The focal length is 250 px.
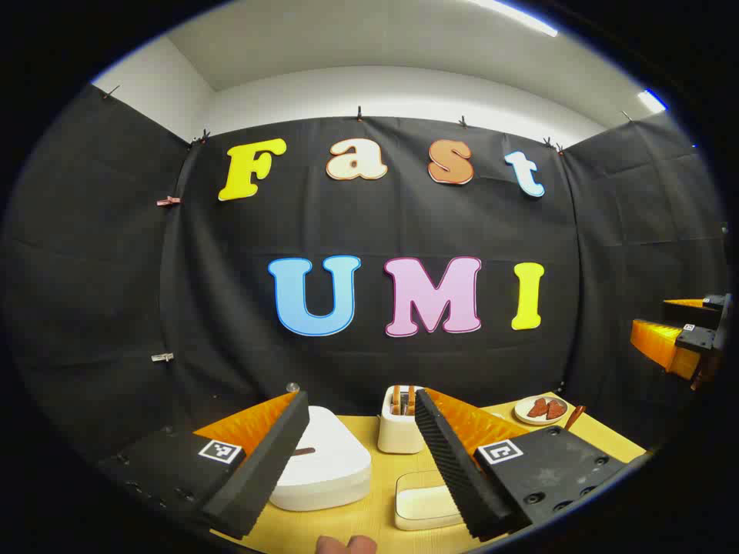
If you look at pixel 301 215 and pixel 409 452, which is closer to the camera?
pixel 409 452

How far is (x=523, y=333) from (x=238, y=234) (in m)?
1.17

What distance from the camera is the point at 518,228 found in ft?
2.70

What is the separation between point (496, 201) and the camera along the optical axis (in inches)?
32.99

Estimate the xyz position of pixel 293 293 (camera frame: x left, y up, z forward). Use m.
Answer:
(0.265, -0.065, 0.829)

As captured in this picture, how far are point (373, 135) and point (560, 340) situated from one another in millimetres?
1276

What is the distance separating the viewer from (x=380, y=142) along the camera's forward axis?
876mm

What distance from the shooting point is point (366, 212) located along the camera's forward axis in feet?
2.82

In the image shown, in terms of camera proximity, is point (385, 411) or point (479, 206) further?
point (479, 206)

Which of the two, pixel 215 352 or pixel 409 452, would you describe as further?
pixel 215 352

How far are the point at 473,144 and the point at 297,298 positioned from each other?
1.03m

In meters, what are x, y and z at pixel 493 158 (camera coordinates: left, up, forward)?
(-0.538, 0.583, 0.851)

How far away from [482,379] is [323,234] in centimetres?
85.0

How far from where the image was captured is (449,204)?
857 millimetres

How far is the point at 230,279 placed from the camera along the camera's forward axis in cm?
81.8

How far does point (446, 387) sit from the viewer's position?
801 mm

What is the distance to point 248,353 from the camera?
807 mm

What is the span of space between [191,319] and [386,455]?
89.9cm

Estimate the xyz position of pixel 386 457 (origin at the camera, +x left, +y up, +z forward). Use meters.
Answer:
(-0.052, -0.539, 0.483)

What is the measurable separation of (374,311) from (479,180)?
71.6cm

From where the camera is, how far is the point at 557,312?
806mm
